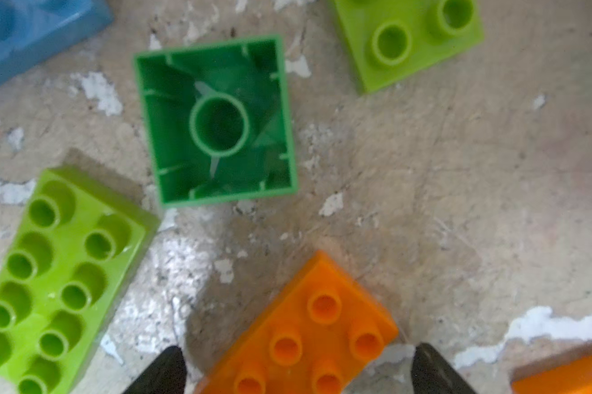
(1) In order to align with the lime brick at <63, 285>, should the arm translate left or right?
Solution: left
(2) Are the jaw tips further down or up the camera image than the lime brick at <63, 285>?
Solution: down
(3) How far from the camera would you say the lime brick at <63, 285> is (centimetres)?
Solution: 8.1
